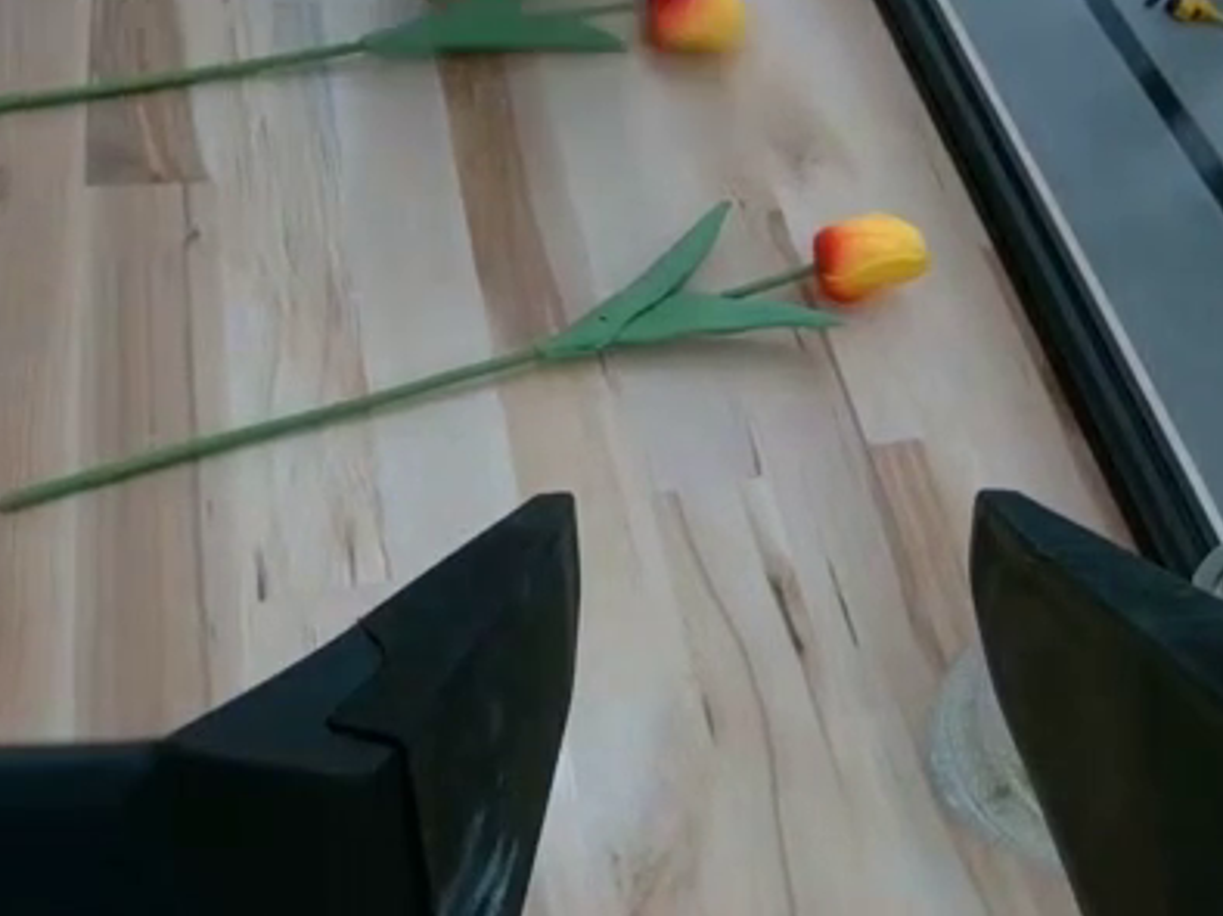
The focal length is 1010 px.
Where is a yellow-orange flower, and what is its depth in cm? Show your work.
Pixel: (873, 256)
Edges: (818, 272), (924, 237)
Apparent size = sqrt((924 - 818)^2 + (272 - 237)^2) = 112 px
Real size: about 4.5 cm
Distance from the camera = focal length * real size / apparent size = 1010 * 4.5 / 112 = 40.6 cm
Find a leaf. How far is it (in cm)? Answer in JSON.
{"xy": [591, 333], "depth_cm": 36.3}
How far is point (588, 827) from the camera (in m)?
0.29
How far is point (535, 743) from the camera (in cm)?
8.6
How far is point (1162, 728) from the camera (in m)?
0.07
